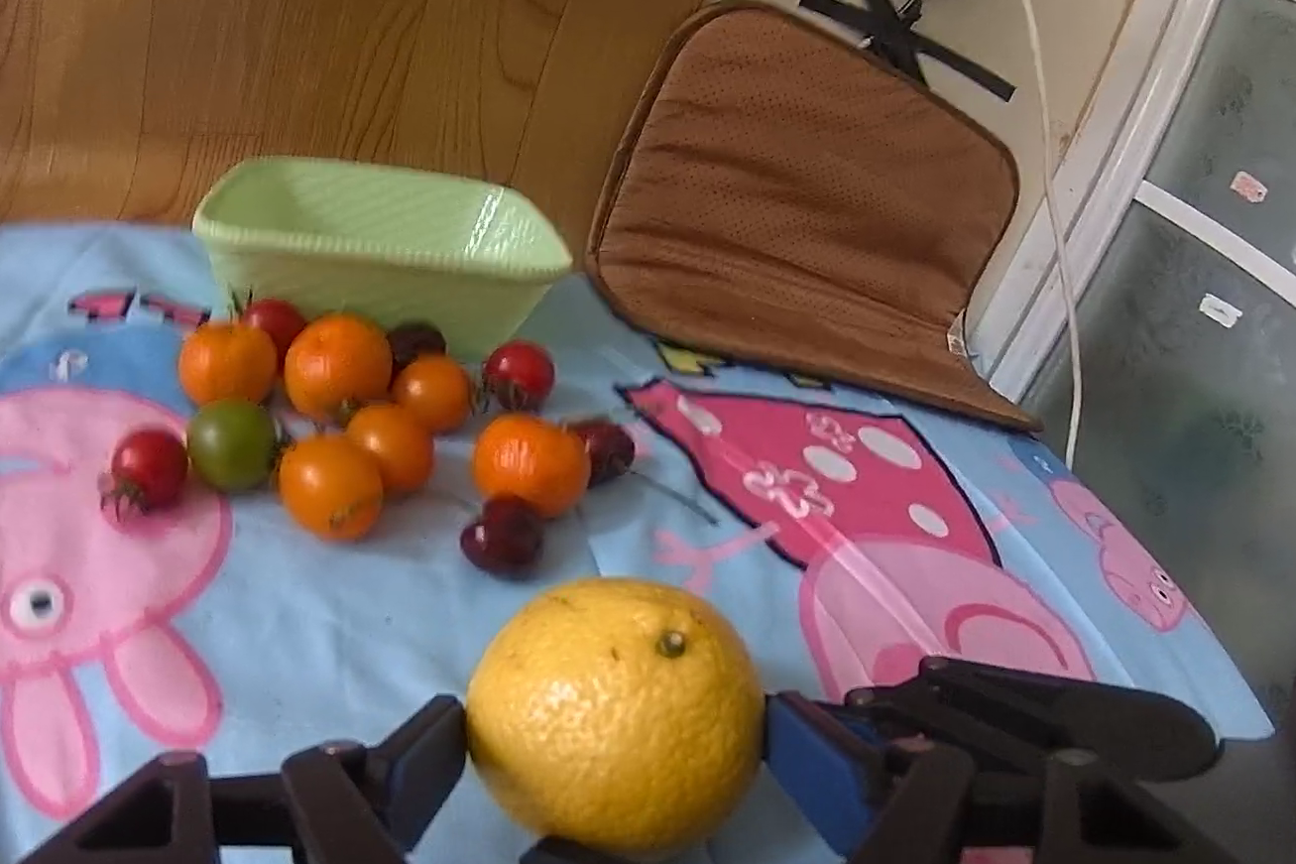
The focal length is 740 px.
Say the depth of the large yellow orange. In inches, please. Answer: 5.2 in
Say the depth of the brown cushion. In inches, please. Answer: 20.2 in
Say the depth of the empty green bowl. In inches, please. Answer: 10.3 in
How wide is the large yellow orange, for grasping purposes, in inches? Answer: 2.4 in
